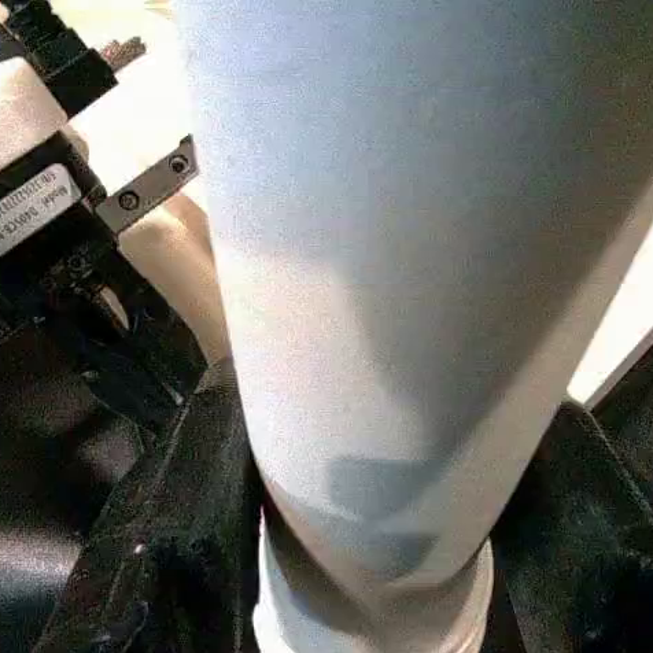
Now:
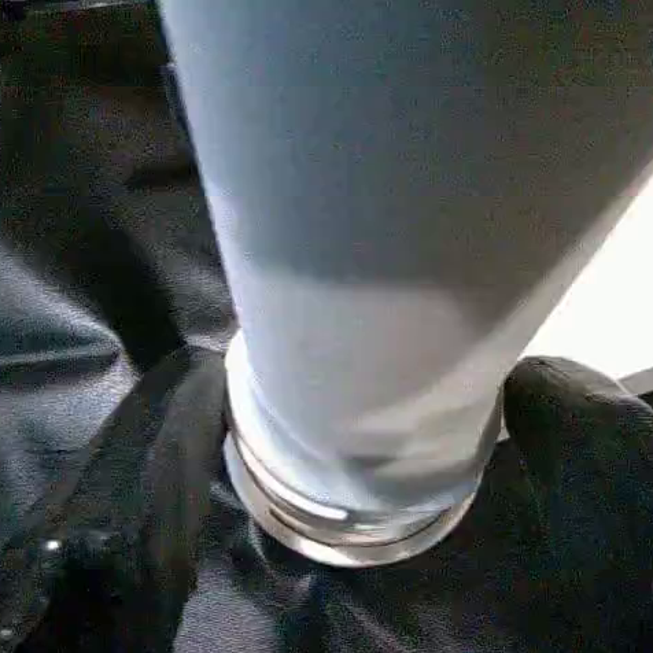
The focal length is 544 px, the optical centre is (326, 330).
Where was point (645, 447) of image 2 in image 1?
on the gripper
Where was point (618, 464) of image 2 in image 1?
on the gripper
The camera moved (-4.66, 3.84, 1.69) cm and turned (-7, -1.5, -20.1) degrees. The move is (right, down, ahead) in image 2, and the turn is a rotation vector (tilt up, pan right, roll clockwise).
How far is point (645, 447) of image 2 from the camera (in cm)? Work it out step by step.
Match in image 1: it moves with the camera, so can't triangulate
Estimated depth ≈ 7.1 cm
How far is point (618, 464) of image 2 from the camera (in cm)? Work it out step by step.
Match in image 1: it moves with the camera, so can't triangulate
Estimated depth ≈ 7.1 cm
